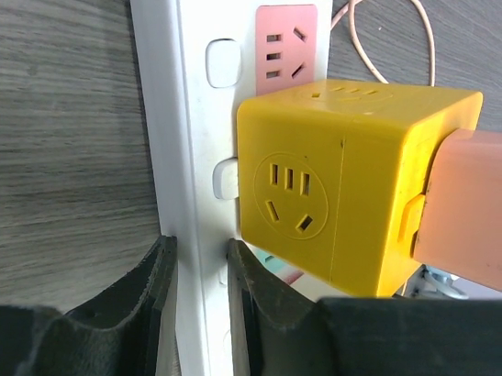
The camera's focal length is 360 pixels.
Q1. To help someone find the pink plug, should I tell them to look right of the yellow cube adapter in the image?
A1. yes

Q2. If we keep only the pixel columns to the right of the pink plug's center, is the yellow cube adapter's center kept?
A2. no

